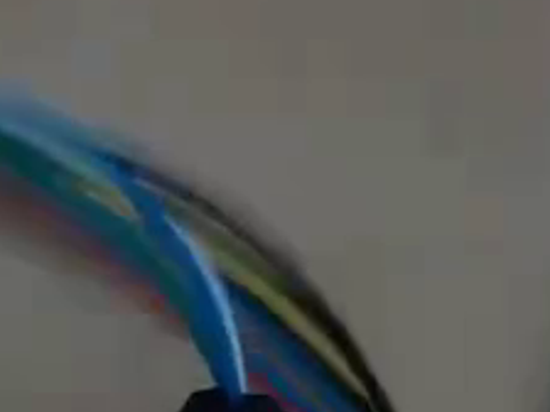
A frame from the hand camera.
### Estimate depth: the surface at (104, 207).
Close to 15.1 cm.

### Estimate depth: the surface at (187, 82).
Close to 16.1 cm.

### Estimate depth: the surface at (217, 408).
Close to 9.5 cm.

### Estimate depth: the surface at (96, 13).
Close to 15.6 cm.

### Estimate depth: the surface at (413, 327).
Close to 17.2 cm.

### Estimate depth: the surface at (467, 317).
Close to 17.7 cm.

